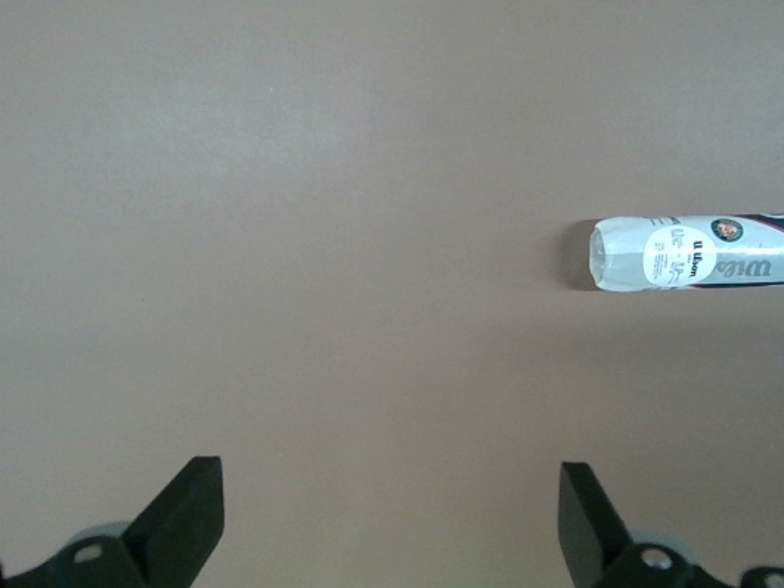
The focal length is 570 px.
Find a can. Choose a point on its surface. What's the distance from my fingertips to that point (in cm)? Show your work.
Where the fingertips would meet: at (392, 494), depth ~ 16.4 cm
Can: at (759, 248), depth ~ 53.9 cm
Forward = object depth - fingertip depth = 53.9 - 16.4 = 37.5 cm
Right of the fingertips ~ 32.5 cm
Down from the fingertips ~ -9.0 cm
Straight-line distance = sqrt(forward**2 + right**2 + down**2) = sqrt(37.5**2 + 32.5**2 + (-9.0)**2) = 50.4 cm
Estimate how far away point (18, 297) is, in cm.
63.6
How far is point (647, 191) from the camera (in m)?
0.604
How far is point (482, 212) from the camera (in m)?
0.611
